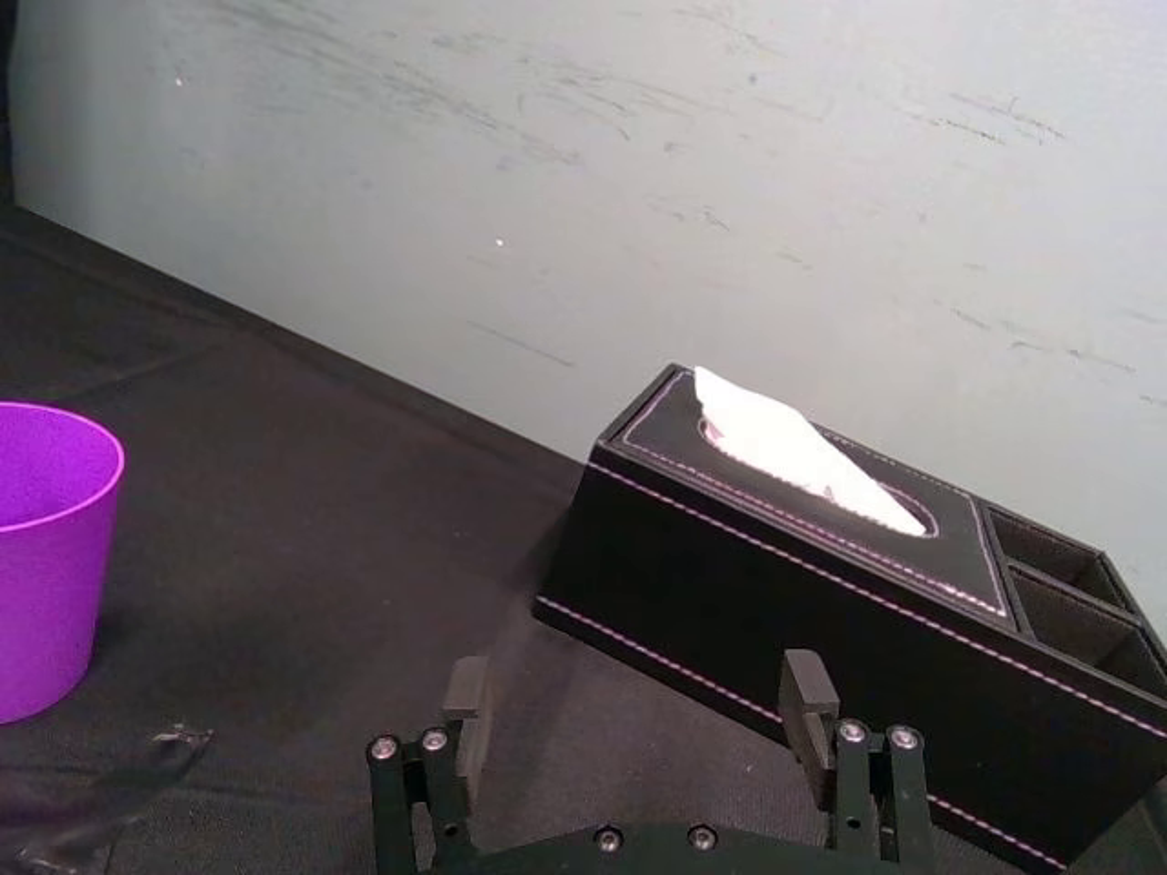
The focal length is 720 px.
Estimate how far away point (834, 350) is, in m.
0.624
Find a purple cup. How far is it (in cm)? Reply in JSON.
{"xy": [46, 549], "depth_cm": 18.3}
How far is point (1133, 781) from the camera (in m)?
0.257
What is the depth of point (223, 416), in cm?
38.2
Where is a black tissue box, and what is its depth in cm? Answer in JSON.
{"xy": [803, 567], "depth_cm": 27.2}
